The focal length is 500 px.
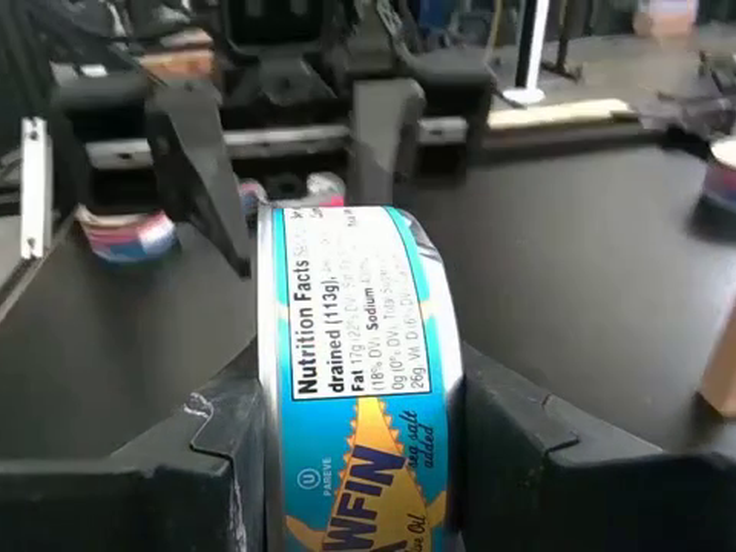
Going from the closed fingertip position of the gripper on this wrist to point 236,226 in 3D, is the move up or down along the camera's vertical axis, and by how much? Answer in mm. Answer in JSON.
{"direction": "up", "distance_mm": 34}

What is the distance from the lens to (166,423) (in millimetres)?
64

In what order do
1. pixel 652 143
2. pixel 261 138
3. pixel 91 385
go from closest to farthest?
pixel 261 138, pixel 91 385, pixel 652 143

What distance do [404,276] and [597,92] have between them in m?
4.050

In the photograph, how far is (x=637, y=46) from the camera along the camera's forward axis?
4.531 metres

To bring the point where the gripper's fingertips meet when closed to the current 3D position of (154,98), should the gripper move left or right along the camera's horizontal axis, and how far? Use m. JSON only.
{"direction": "left", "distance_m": 0.080}

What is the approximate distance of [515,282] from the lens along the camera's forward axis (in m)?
0.400

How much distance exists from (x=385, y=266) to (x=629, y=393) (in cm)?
26.4

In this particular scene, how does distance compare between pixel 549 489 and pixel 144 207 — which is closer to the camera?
pixel 549 489

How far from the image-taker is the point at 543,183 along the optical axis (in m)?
0.553

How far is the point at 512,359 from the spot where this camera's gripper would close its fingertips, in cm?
24.0

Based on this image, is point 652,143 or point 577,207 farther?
point 652,143

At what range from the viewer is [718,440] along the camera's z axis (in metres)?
0.276

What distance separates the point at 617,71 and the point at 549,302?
14.152ft

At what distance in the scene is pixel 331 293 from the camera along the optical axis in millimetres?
89

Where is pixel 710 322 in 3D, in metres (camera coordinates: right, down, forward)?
(0.226, 0.031, 0.354)

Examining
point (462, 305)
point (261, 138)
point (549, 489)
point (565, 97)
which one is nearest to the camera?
point (549, 489)

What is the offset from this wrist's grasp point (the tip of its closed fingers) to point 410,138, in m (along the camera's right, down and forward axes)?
(0.018, -0.074, 0.096)

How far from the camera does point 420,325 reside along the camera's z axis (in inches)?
3.47

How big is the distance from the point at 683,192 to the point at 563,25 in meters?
4.392

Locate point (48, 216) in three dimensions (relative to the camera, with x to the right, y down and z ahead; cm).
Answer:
(-33.6, -6.2, 48.9)

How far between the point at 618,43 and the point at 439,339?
5.524 metres

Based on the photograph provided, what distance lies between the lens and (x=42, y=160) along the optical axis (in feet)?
1.606

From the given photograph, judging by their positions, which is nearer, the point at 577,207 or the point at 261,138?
the point at 261,138

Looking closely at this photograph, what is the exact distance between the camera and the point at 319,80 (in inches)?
8.31

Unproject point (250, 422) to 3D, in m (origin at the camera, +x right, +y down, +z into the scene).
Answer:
(-0.016, 0.020, 0.066)

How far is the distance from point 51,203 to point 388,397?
1.931 feet
